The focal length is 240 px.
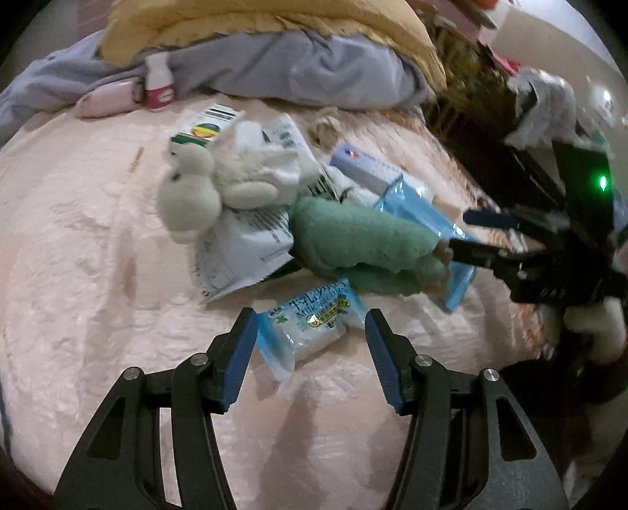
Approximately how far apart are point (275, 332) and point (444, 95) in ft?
3.948

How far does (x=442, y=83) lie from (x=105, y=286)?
1.984 ft

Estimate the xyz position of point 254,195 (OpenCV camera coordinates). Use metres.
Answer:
(-0.035, -0.037, 0.144)

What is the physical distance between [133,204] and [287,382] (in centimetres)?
20.1

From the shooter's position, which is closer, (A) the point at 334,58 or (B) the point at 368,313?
(B) the point at 368,313

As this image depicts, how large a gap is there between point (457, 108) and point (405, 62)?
2.836ft

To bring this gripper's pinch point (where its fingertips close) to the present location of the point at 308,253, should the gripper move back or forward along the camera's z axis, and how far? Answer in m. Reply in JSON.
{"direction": "forward", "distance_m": 0.037}

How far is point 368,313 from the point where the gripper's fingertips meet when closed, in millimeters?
34

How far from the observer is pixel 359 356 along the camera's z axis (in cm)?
15.0

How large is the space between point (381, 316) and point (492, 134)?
5.161 ft

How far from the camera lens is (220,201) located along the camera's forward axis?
0.142 metres

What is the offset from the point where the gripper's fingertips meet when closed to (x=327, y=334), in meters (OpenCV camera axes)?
(0.010, 0.012, 0.010)

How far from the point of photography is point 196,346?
13.9 cm

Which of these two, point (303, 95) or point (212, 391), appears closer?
point (212, 391)

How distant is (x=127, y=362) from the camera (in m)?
0.115

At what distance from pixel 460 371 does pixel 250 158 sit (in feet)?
0.726

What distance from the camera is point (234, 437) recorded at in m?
0.108

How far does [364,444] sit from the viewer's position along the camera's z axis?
0.378 feet

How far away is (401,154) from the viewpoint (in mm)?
311

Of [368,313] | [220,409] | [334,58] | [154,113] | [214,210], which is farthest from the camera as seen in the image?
[154,113]

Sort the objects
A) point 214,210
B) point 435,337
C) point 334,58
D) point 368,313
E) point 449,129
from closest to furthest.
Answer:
1. point 368,313
2. point 214,210
3. point 435,337
4. point 334,58
5. point 449,129

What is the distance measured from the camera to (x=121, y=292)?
0.141 meters

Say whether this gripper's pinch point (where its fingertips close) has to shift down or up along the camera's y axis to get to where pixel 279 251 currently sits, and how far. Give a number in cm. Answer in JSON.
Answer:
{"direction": "up", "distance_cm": 3.8}

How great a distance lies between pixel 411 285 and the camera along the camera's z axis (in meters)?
0.160

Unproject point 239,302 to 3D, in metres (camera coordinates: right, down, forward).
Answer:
(-0.051, 0.033, 0.164)

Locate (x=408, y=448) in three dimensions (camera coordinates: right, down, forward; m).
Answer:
(0.026, 0.051, 0.045)

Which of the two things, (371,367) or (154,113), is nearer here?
(371,367)
